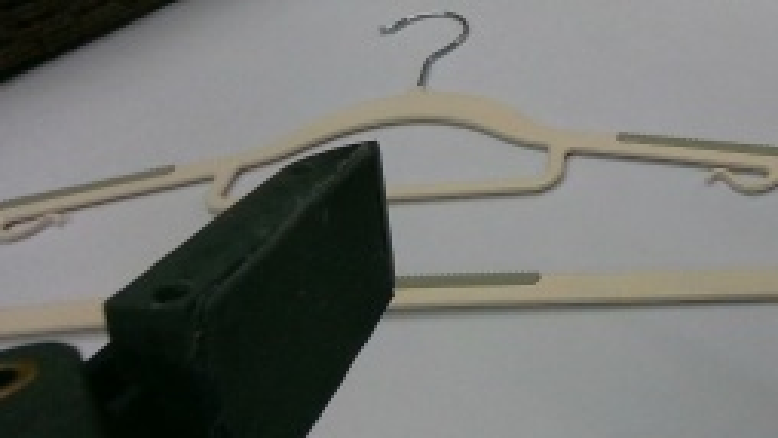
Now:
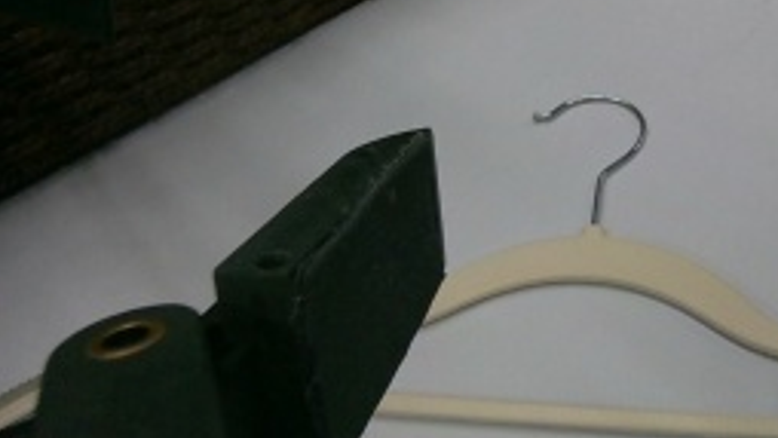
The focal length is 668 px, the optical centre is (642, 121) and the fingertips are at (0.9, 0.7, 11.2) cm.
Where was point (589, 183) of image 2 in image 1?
[418, 64]
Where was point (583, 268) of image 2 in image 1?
[406, 111]
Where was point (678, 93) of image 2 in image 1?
[501, 7]
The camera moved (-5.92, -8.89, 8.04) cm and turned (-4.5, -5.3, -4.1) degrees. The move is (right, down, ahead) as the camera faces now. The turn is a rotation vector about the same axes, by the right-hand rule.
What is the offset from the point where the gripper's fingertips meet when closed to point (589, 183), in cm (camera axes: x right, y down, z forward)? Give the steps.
Same point in image 1: (418, 64)
Lens distortion: small
With the camera's turn undone = (418, 64) rotated by (4.5, 5.3, 4.1) degrees = (489, -1)
Parallax in y = -1 - 183 = -184 px
Pixels from centre = -1 - 121 = -122 px
Depth = (focal length × move down - pixels from centre × move ahead) / parallax = (668 × (-8.89) - (-122) × 8.04) / (-184) = (-5938.52 - (-980.88)) / (-184) = -4957.64 / (-184) = 26.9 cm
Right of the camera = (x - centre x) × depth / focal length = (589 - 642) × 26.9 / 668 = -2.1 cm
Down from the camera = (y - centre y) × depth / focal length = (183 - 121) × 26.9 / 668 = 2.5 cm
From the fingertips = (right, down, depth) - fingertips = (-2.1, 2.5, 26.9) - (0.9, 0.7, 11.2) = (-3.0, 1.8, 15.7) cm
Between the fingers? no
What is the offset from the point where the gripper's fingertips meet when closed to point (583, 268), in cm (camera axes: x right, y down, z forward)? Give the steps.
Same point in image 1: (406, 111)
Lens distortion: small
With the camera's turn undone = (406, 111) rotated by (4.5, 5.3, 4.1) degrees = (476, 45)
Parallax in y = 45 - 268 = -223 px
Pixels from centre = 45 - 121 = -76 px
Depth = (focal length × move down - pixels from centre × move ahead) / parallax = (668 × (-8.89) - (-76) × 8.04) / (-223) = (-5938.52 - (-611.04)) / (-223) = -5327.48 / (-223) = 23.9 cm
Right of the camera = (x - centre x) × depth / focal length = (583 - 642) × 23.9 / 668 = -2.1 cm
Down from the camera = (y - centre y) × depth / focal length = (268 - 121) × 23.9 / 668 = 5.3 cm
From the fingertips = (right, down, depth) - fingertips = (-2.1, 5.3, 23.9) - (0.9, 0.7, 11.2) = (-3.0, 4.6, 12.7) cm
Between the fingers? no
